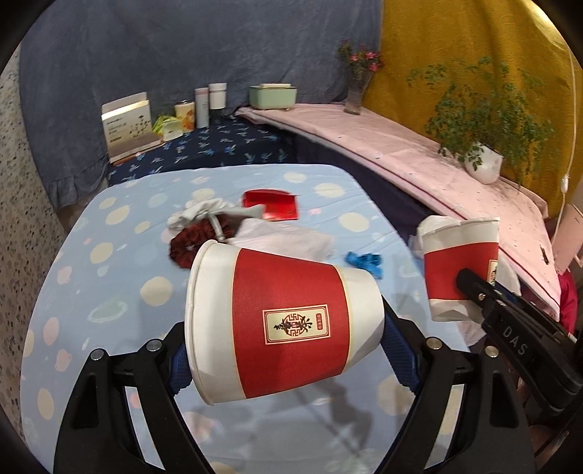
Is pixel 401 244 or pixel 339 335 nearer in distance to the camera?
pixel 339 335

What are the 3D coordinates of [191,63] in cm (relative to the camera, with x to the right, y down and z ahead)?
(-42.3, -72.7, 65.9)

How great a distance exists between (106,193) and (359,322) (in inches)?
24.36

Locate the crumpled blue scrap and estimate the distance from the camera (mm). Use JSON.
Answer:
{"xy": [364, 261], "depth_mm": 292}

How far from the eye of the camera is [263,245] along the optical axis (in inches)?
7.37

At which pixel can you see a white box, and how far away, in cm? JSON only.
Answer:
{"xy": [128, 126], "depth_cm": 63.1}

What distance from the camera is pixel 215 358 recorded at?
0.232 ft

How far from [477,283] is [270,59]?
45.81 inches

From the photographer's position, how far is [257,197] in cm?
36.8

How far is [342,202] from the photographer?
42.4 cm

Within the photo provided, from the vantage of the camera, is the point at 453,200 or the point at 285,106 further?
the point at 285,106

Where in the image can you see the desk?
(73, 292)

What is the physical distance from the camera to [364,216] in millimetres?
399

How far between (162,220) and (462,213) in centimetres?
62.2

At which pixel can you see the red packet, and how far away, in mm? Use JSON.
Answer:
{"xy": [272, 206], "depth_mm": 374}

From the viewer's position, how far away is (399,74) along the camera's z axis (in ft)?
2.783

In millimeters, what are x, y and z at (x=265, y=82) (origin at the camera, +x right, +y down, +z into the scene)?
(-135, -767, 916)

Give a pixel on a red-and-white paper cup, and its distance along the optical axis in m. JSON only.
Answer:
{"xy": [281, 325], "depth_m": 0.080}

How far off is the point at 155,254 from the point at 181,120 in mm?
735

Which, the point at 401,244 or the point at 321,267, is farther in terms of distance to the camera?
the point at 401,244

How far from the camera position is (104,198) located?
0.399 metres

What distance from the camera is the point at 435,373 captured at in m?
0.052
